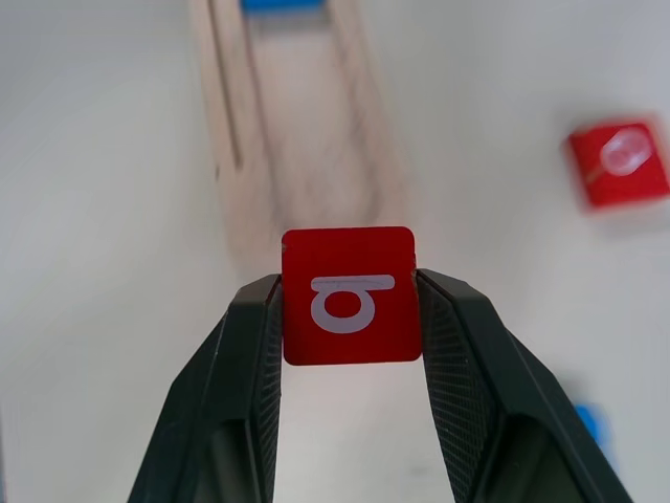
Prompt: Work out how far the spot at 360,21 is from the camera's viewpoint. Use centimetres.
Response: 16.7 cm

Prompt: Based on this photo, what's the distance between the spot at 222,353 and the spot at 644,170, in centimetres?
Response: 16.8 cm

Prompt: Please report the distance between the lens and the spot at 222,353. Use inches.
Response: 2.6 in

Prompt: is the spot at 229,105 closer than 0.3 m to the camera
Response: yes

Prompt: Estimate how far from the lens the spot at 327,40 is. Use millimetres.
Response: 164 mm

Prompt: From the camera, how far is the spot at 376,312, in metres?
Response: 0.095 m

